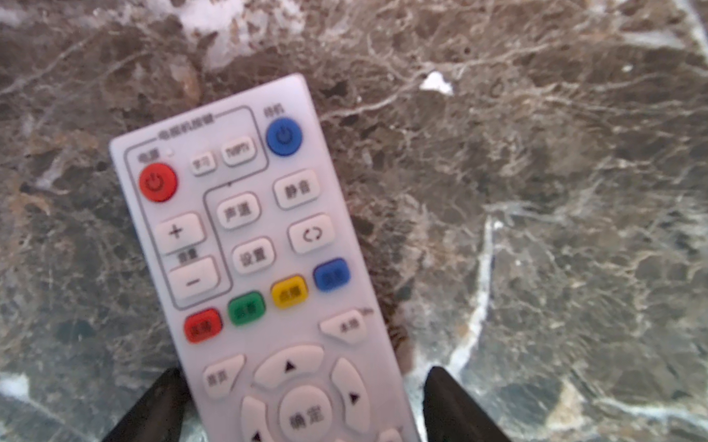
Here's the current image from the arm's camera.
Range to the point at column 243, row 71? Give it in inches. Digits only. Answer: 3.5
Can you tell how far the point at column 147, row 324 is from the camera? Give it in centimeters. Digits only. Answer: 9.3
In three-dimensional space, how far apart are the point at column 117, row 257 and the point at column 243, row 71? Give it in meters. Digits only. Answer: 0.060
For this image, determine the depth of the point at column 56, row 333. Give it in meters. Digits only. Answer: 0.087
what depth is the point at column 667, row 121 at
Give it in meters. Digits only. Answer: 0.121
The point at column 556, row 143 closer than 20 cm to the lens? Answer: Yes
